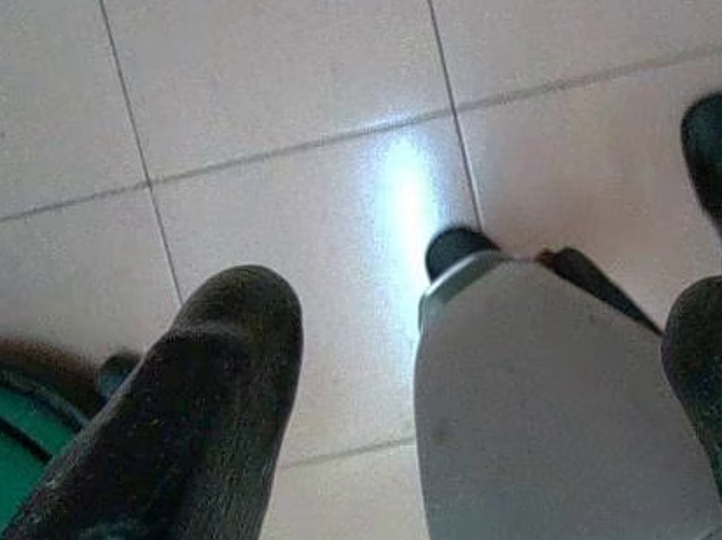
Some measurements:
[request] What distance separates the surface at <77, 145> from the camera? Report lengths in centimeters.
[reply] Approximately 68.2 cm
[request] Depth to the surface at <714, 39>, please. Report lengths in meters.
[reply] Approximately 0.572 m
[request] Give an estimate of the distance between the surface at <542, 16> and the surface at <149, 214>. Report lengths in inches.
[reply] Approximately 15.8 in
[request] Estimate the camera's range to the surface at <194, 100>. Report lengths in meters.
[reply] Approximately 0.657 m
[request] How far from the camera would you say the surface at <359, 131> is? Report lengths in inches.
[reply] Approximately 25.0 in
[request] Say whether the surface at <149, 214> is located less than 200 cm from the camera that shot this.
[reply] Yep
